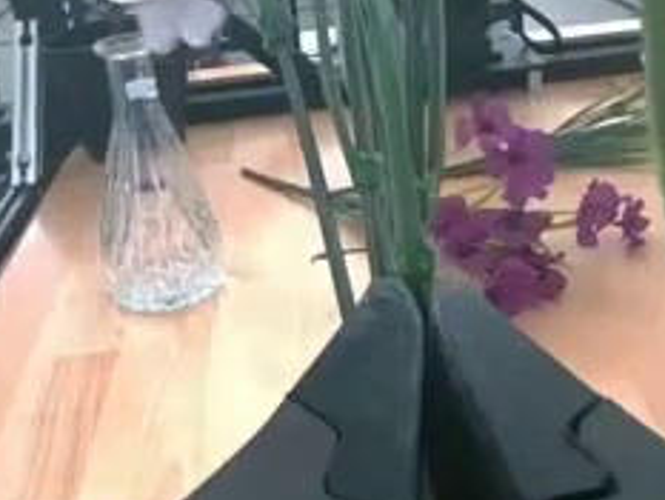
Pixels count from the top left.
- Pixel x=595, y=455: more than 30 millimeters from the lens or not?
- Yes.
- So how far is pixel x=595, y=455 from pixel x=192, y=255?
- 453 millimeters or so.
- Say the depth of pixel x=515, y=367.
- Pixel x=515, y=367 sits about 78 millimeters away.
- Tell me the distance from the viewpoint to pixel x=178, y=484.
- It's roughly 379 millimeters from the lens.
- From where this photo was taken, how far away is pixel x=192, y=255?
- The camera is 507 millimeters from pixel x=192, y=255.
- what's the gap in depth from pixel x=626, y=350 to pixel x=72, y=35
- Around 320 millimeters deeper.
